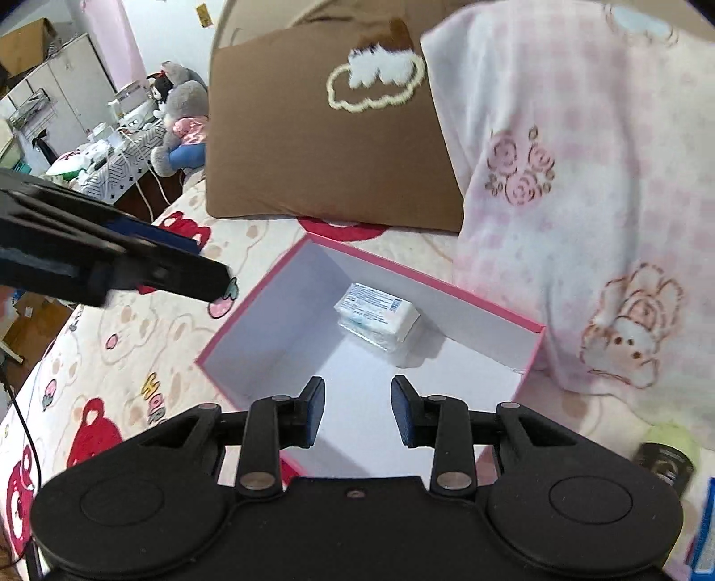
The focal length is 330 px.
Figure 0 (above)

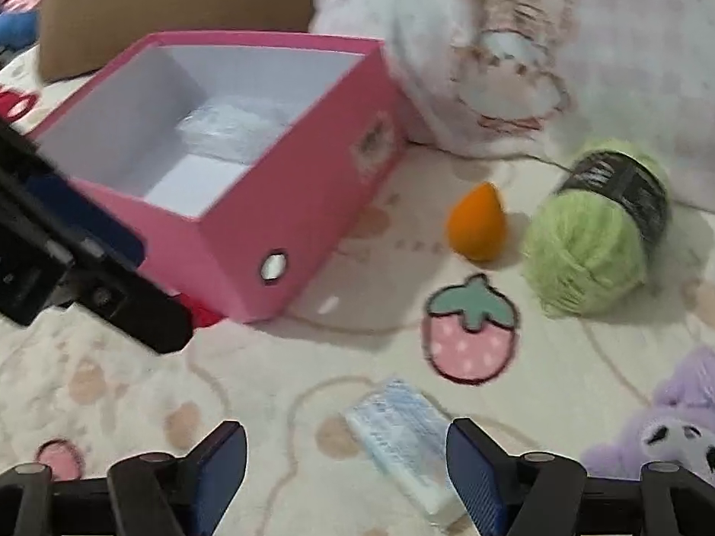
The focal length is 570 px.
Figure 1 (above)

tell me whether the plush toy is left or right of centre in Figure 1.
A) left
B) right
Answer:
B
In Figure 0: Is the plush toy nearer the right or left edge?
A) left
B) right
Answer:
A
